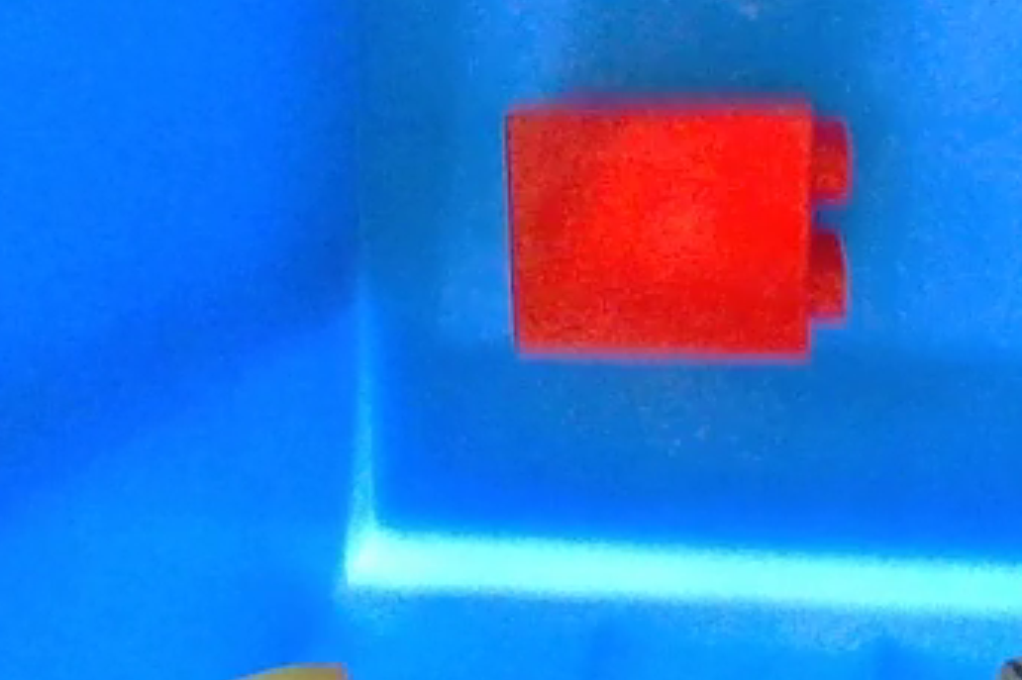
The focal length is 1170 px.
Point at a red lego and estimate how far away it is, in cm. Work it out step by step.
Pixel: (664, 233)
Opposite edges: (678, 99), (678, 357)
Size in pixels = 357 − 99 = 258 px
Physical size ≈ 3.2 cm
Distance from the camera = focal length × physical size ÷ size in pixels = 1170 × 3.2 ÷ 258 = 14.5 cm
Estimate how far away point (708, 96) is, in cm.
17.4
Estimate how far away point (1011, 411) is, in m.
0.178
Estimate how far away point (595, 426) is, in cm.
18.6
